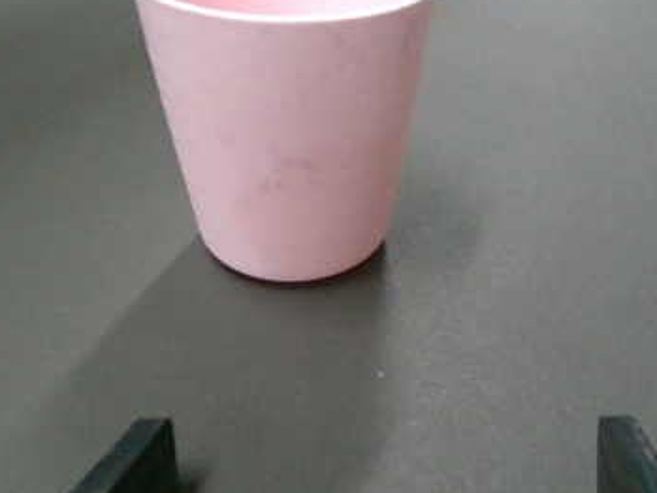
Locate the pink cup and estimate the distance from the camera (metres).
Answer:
(285, 100), 0.166 metres

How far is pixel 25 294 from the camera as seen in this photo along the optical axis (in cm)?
21.0

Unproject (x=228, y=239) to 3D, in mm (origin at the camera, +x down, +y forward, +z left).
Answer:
(-2, 205, 26)

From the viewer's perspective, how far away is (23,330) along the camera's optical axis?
0.653 ft

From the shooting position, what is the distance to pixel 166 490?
0.157m

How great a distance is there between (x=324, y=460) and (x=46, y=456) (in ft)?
0.193

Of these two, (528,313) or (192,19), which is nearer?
(192,19)

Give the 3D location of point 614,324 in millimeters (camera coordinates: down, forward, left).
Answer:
(22, 195, -79)

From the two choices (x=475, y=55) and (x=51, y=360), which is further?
(x=475, y=55)

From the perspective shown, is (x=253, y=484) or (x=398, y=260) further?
(x=398, y=260)

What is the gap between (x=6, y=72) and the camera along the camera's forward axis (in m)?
0.325

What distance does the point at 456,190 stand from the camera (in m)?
0.249

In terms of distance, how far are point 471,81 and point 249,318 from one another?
17.4 centimetres

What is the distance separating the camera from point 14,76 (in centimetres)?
32.1

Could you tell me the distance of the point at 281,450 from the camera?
167mm

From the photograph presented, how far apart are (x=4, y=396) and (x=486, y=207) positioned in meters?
0.147

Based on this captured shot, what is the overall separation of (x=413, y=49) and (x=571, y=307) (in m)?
0.085

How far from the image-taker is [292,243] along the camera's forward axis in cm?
19.9
